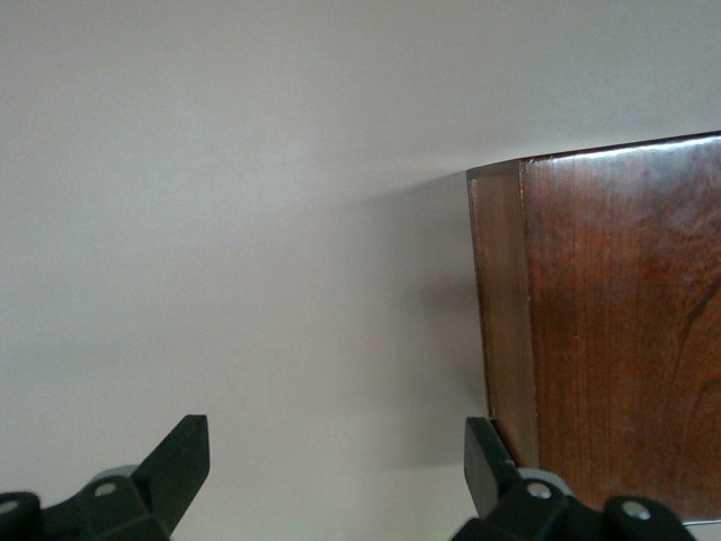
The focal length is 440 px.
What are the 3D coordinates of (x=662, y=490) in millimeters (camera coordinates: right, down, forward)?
(267, 193, 388)

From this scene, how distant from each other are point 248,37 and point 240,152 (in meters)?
0.137

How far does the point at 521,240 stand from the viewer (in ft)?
1.180

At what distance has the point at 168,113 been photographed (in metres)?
0.548

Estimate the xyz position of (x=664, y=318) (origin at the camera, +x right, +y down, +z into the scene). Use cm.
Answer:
(24.9, 3.6, 35.9)

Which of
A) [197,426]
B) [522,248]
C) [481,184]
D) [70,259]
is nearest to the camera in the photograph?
[197,426]

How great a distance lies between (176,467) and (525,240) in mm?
304

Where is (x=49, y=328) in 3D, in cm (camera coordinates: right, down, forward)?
(-44.1, 7.4, 60.6)

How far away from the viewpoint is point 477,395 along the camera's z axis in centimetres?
60.2

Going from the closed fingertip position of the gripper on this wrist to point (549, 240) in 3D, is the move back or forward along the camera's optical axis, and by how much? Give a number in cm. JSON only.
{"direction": "forward", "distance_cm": 18.6}

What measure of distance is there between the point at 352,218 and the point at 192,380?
1.054ft

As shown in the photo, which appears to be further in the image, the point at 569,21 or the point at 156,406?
the point at 156,406

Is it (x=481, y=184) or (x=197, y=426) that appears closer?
(x=197, y=426)

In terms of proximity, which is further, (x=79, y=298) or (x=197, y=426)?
(x=79, y=298)

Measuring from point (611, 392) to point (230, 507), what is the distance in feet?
1.822

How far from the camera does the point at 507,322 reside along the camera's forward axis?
1.448 ft

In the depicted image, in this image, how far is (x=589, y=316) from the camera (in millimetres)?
361

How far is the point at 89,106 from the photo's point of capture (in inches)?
21.63

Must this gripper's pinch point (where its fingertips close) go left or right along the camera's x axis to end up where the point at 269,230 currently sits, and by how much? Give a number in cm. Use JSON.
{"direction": "left", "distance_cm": 11.3}

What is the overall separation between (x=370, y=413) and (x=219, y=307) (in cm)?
25.5

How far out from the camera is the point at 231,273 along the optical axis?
0.583 meters

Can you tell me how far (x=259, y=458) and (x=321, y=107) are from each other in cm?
49.3

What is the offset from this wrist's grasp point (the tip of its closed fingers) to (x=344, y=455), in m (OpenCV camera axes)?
(-0.018, 0.198, 0.463)

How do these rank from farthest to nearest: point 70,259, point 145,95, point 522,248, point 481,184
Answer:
1. point 70,259
2. point 145,95
3. point 481,184
4. point 522,248

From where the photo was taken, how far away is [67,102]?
21.63 inches

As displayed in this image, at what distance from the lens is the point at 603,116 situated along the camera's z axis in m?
0.529

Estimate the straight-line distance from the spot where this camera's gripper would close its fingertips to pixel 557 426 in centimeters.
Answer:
28.9
